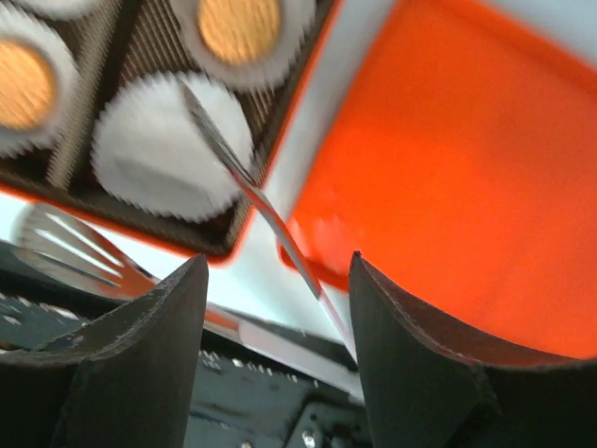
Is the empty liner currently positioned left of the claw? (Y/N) Y
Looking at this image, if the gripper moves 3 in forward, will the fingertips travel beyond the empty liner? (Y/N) N
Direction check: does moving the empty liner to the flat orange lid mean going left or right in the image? right
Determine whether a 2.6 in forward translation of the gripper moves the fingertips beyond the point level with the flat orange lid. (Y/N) N
